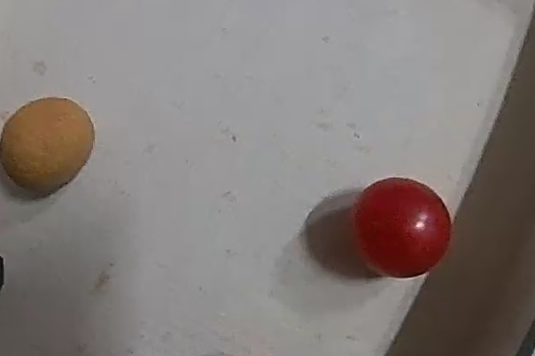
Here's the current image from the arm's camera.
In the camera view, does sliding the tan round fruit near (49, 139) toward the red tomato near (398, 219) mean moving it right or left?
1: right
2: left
1
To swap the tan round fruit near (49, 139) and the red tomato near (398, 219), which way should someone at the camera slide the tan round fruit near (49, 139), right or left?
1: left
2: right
2
